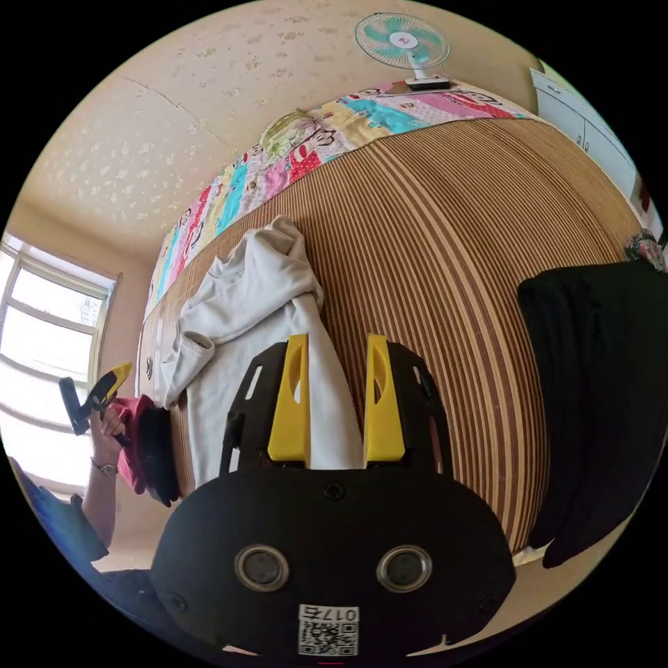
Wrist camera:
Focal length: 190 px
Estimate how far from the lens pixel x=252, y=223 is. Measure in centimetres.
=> The range from the camera to pixel x=252, y=223 is 48.3 centimetres.
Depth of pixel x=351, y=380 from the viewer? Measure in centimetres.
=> Pixel x=351, y=380 appears at a camera distance of 24.9 centimetres.
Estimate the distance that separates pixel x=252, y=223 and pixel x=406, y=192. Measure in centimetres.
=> The direct distance between pixel x=252, y=223 and pixel x=406, y=192 works out to 43.5 centimetres.
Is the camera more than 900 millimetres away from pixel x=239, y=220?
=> no
